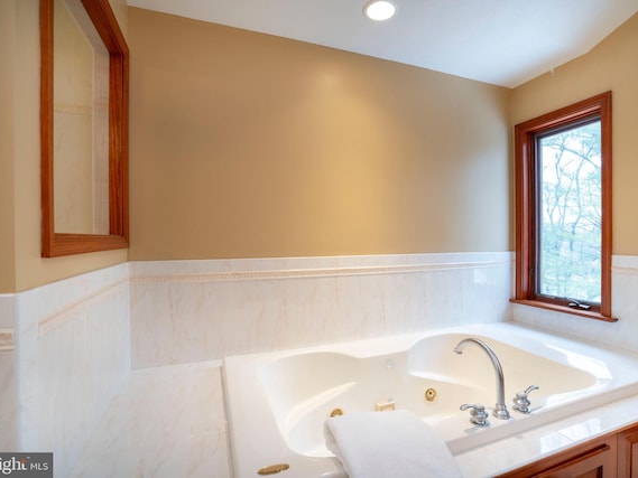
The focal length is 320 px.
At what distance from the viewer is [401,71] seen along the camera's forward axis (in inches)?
83.0

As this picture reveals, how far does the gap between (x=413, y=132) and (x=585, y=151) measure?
1109 millimetres

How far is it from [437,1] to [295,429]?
2255mm

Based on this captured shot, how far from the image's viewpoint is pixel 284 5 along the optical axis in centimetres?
162

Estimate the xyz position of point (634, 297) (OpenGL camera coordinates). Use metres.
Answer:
(1.78, -0.33, -1.72)

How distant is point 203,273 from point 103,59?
3.56 feet

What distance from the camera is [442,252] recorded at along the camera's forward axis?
7.19 ft

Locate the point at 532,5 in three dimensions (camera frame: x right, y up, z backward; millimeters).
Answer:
(1090, 1195, -1580)

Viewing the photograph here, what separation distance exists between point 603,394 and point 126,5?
2.79 meters

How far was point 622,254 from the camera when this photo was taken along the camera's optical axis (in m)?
1.75

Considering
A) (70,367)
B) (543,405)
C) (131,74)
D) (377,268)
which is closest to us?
(70,367)

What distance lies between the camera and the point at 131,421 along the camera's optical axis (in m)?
1.23

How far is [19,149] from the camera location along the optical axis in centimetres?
78

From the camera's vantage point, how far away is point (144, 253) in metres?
1.67

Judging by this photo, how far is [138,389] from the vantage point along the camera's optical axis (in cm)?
147

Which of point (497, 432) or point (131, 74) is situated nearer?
point (497, 432)

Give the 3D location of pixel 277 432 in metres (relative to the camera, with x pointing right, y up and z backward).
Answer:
(-0.14, -0.66, -1.09)

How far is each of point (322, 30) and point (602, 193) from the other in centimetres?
190

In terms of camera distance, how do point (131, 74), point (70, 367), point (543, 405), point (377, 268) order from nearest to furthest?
point (70, 367), point (543, 405), point (131, 74), point (377, 268)

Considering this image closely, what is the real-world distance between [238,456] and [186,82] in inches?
67.2

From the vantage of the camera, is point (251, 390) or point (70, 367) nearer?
point (70, 367)

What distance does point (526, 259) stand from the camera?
2.34 m

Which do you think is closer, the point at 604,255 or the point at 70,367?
the point at 70,367
